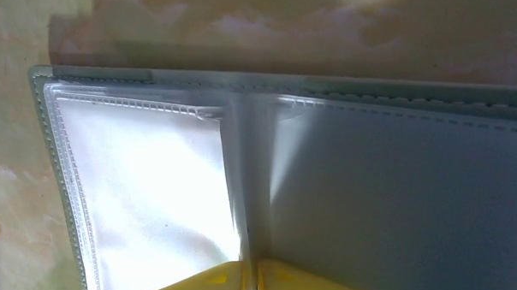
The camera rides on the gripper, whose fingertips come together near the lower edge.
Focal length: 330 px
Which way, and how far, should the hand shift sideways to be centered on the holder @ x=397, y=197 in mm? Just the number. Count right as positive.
+29
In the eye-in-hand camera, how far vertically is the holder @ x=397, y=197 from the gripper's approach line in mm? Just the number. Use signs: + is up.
+34
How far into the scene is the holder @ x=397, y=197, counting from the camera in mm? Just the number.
67
